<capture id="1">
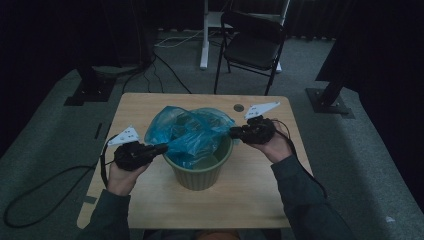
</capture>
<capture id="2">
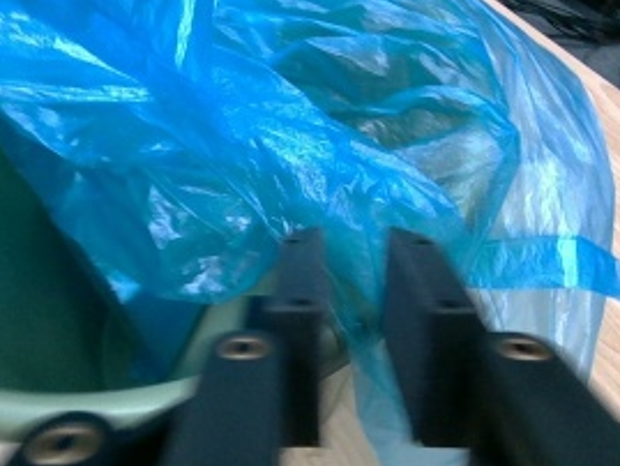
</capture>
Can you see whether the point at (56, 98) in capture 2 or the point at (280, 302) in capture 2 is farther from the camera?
The point at (56, 98) in capture 2.

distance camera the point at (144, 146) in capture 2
12.3cm.

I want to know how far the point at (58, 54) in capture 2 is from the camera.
12.4cm.

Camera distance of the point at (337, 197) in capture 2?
12.1cm.

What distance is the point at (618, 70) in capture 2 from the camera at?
139.4cm.

